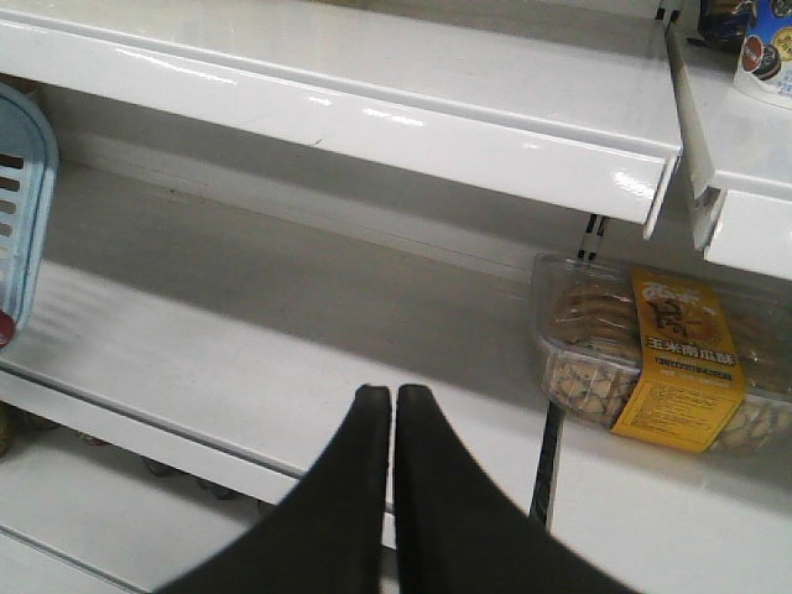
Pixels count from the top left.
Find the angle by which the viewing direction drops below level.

about 36 degrees

